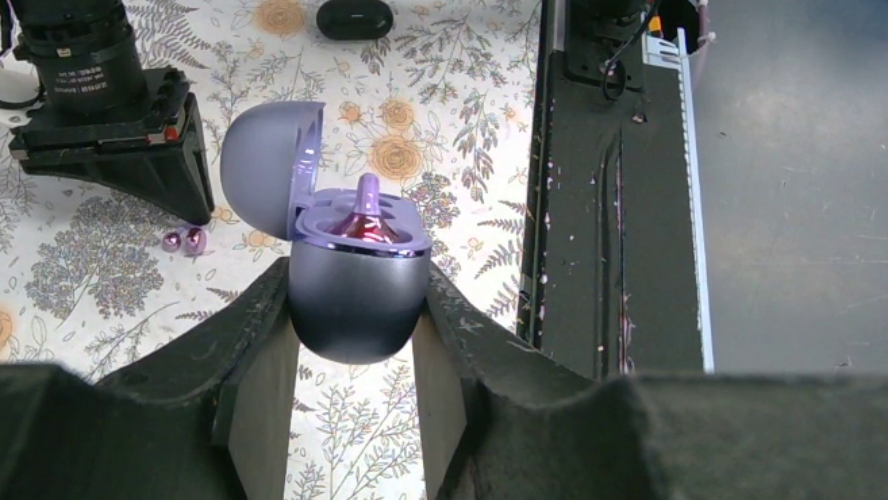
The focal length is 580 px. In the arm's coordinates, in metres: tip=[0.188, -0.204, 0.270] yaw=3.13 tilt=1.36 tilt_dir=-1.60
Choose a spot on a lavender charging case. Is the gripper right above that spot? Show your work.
Lavender charging case: at (358, 280)
Going straight down, the gripper lands at: (355, 272)
Offset right in the image ≈ -0.002 m
Offset up in the image ≈ -0.018 m
Image right, in the arm's axes = (cos(yaw), sin(yaw)) = (cos(3.13), sin(3.13)) = (-1.000, 0.012)
Image up, in the arm's axes = (-sin(yaw), cos(yaw)) = (-0.012, -1.000)
Move = offset right × image right + offset up × image up = -0.002 × (-1.000, 0.012) + (-0.018) × (-0.012, -1.000) = (0.002, 0.018) m
New position = tip + move = (0.188, -0.204) + (0.002, 0.018) = (0.190, -0.186) m
Distance to move = √(0.002² + 0.018²) = 0.018 m
Lined up (within 0.02 m)? 0.018 < 0.02, so yes
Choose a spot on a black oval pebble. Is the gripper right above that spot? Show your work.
Black oval pebble: at (354, 18)
Going straight down, the gripper lands at: (355, 272)
Offset right in the image ≈ 0.013 m
Offset up in the image ≈ 0.317 m
Image right, in the arm's axes = (cos(yaw), sin(yaw)) = (cos(3.13), sin(3.13)) = (-1.000, 0.012)
Image up, in the arm's axes = (-sin(yaw), cos(yaw)) = (-0.012, -1.000)
Move = offset right × image right + offset up × image up = 0.013 × (-1.000, 0.012) + 0.317 × (-0.012, -1.000) = (-0.017, -0.317) m
New position = tip + move = (0.188, -0.204) + (-0.017, -0.317) = (0.171, -0.521) m
Distance to move = √((-0.017)² + (-0.317)²) = 0.317 m
Lined up (within 0.02 m)? 0.317 ≥ 0.02, so no
